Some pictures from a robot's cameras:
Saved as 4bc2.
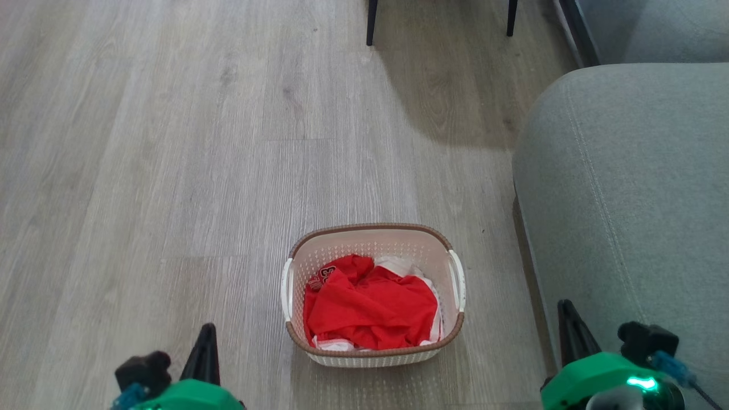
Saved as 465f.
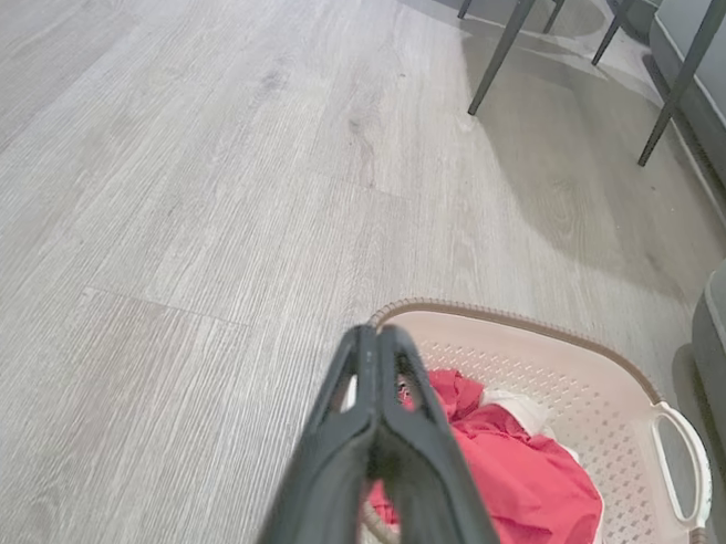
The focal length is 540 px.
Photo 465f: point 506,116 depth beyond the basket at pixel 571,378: 55.2 cm
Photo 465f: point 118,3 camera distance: 99.7 cm
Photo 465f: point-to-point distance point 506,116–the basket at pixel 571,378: 70.3 cm
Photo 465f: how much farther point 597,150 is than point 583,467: 54.5 cm
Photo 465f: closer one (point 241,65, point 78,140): point 78,140
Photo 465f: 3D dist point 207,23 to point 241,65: 14.7 cm
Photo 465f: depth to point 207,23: 103.0 cm
